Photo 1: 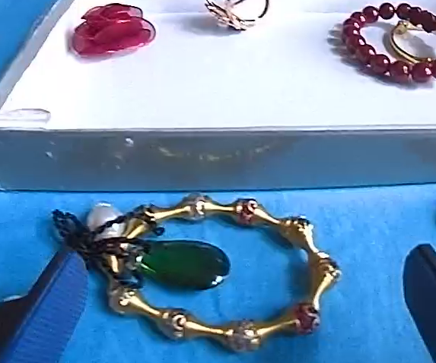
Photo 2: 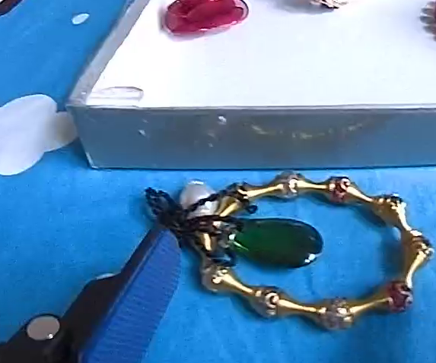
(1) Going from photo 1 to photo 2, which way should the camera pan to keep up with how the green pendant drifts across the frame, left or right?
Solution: Right
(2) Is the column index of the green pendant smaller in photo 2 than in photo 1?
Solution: No
